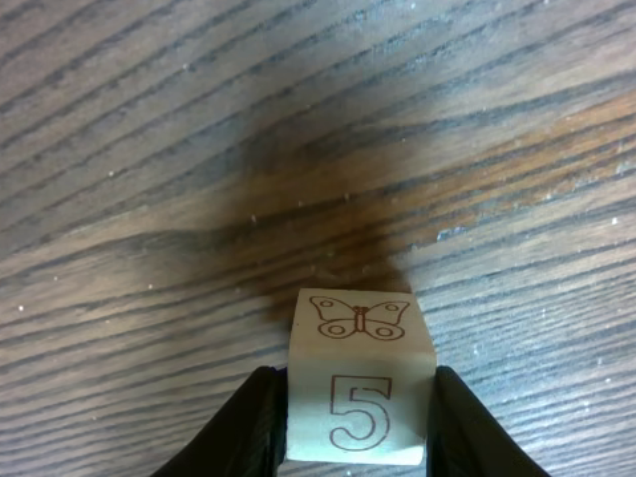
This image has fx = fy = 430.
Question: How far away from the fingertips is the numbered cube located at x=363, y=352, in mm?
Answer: 13mm.

